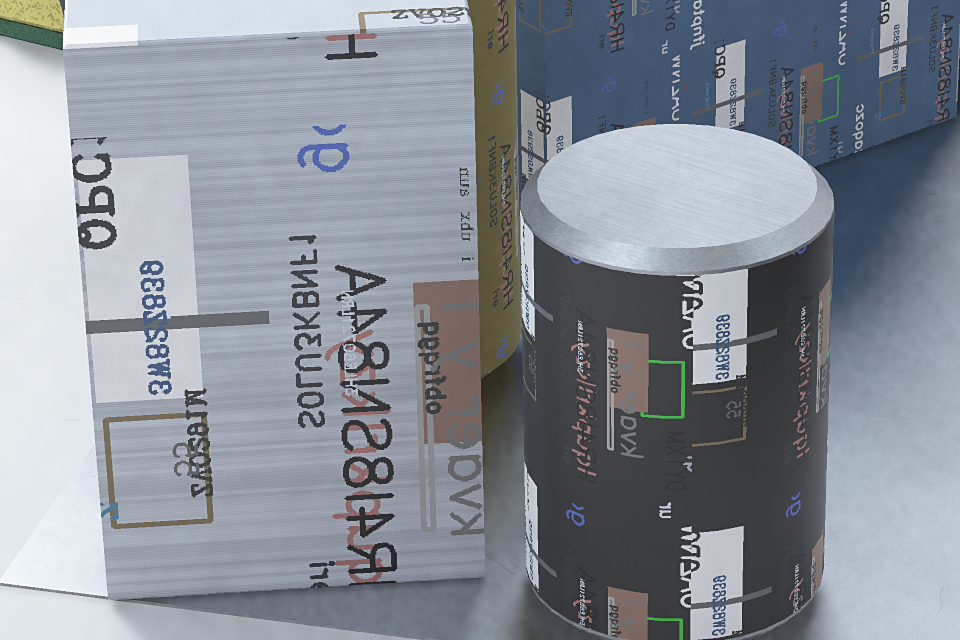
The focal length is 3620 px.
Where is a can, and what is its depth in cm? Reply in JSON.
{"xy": [676, 382], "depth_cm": 83.7}
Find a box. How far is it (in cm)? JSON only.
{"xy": [279, 290], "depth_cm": 86.4}
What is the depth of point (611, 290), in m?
0.83
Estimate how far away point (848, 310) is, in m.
1.03
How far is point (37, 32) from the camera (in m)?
1.20
